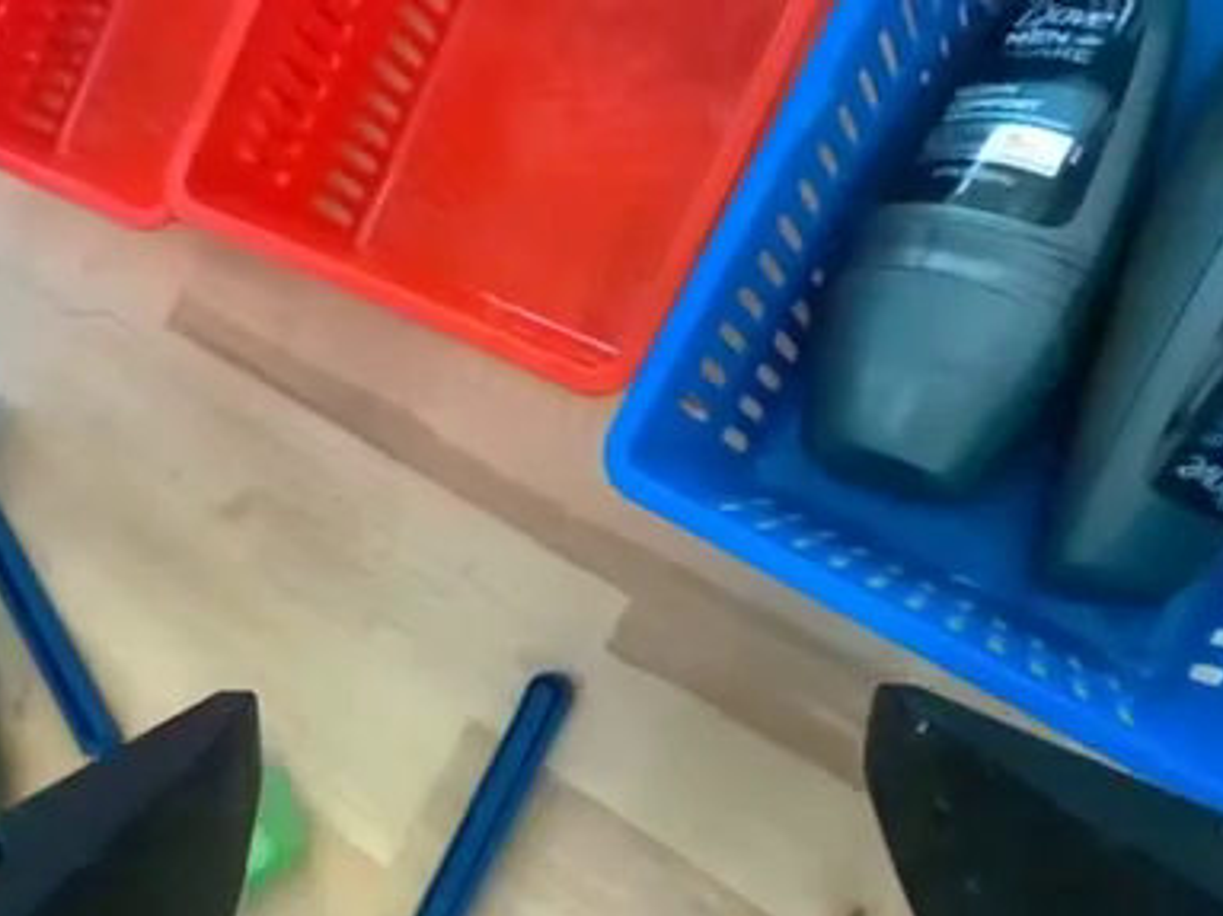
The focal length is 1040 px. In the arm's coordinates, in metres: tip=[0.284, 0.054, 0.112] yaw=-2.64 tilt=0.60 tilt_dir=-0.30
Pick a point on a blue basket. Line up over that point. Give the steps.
Blue basket: at (1007, 547)
Spot straight below the gripper: (790, 689)
Error right in the picture ~ 0.042 m
Error up in the picture ~ 0.028 m
Picture right, in the arm's axes = (cos(yaw), sin(yaw)) = (cos(-2.64), sin(-2.64)) = (-0.877, -0.481)
Picture up, in the arm's axes = (-sin(yaw), cos(yaw)) = (0.481, -0.877)
Move = error right * picture right + error up * picture up = 0.042 * (-0.877, -0.481) + 0.028 * (0.481, -0.877) = (-0.023, -0.045) m
Target = tip + move = (0.284, 0.054) + (-0.023, -0.045) = (0.261, 0.009) m
Length of the move = sqrt((-0.023)**2 + (-0.045)**2) = 0.051 m
Lined up before moving (within 0.02 m)? 0.051 >= 0.02, so no
